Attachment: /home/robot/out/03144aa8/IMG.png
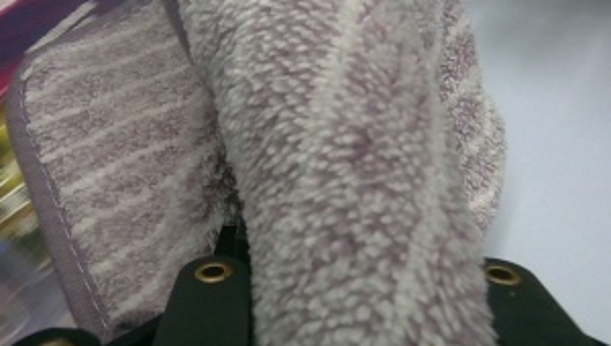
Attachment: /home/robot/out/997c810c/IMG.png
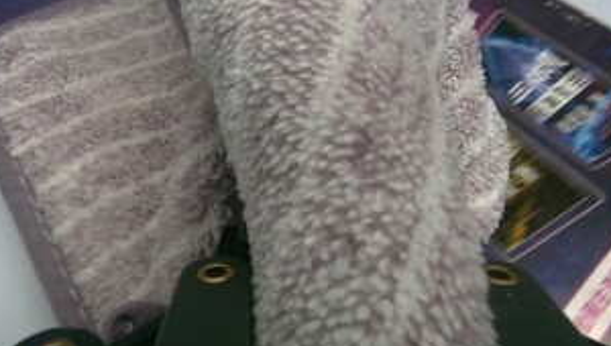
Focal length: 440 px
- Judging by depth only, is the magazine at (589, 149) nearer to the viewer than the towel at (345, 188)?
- no
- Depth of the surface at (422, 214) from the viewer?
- 2.5 inches
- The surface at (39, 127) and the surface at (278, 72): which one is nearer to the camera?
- the surface at (278, 72)
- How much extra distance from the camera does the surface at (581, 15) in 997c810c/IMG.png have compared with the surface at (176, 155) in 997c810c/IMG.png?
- 2.6 inches
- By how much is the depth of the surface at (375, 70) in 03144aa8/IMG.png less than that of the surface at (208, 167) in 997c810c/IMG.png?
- 1.3 inches
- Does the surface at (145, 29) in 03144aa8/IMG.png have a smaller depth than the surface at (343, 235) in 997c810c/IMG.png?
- no
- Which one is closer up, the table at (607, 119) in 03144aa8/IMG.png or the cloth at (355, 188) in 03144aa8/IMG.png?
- the cloth
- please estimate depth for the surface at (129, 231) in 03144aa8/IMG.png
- 4.1 inches
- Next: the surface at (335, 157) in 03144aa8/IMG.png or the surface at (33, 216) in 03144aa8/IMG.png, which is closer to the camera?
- the surface at (335, 157) in 03144aa8/IMG.png
